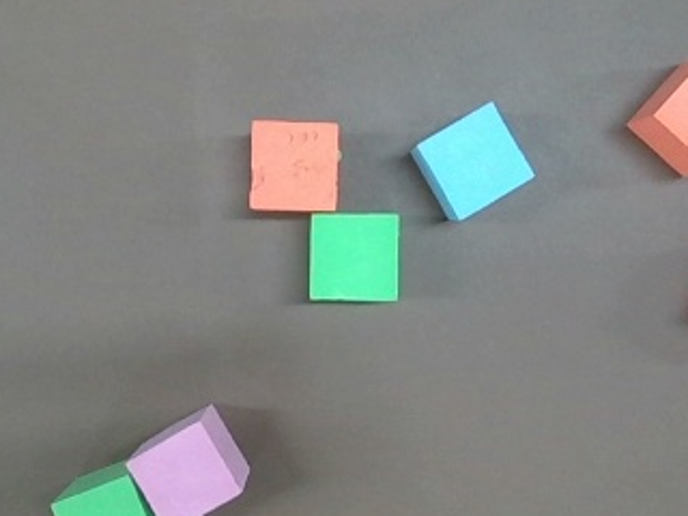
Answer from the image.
the blue block @ (471, 162) width estimate - 6.4 centimetres
the blue block @ (471, 162) depth (from camera) - 56.6 centimetres
